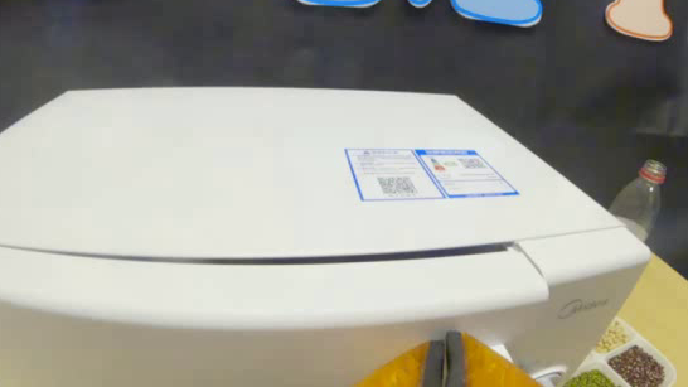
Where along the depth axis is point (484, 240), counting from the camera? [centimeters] ~16.9 cm
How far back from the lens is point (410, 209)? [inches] ~7.4 in
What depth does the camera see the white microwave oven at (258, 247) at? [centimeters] ~15.8 cm
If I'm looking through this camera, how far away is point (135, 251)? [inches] ~5.8 in
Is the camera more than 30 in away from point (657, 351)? no
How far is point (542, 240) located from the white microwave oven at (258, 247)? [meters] ~0.126 m
